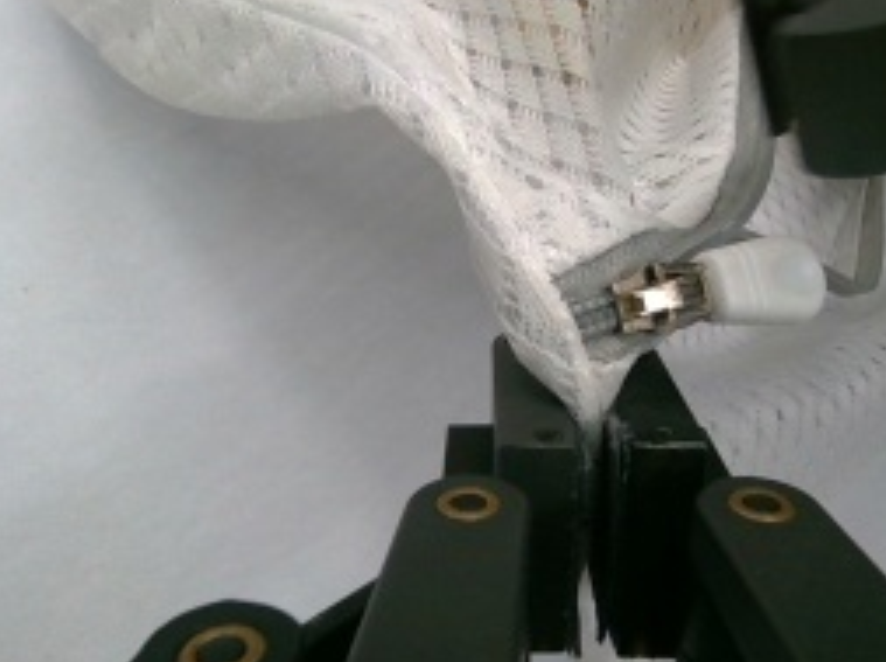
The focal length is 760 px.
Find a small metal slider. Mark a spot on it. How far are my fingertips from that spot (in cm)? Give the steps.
Where the fingertips would meet: at (558, 388), depth ≈ 11.2 cm
Small metal slider: at (663, 295), depth ≈ 9.6 cm
Forward = object depth − fingertip depth = 9.6 − 11.2 = -1.6 cm
Right of the fingertips ≈ 1.2 cm
Down from the fingertips ≈ -1.2 cm
Straight-line distance = √(forward² + right² + down²) = √((-1.6)² + 1.2² + (-1.2)²) = 2.3 cm
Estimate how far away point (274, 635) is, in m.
0.060
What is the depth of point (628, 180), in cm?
10.1
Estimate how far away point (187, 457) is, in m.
0.136
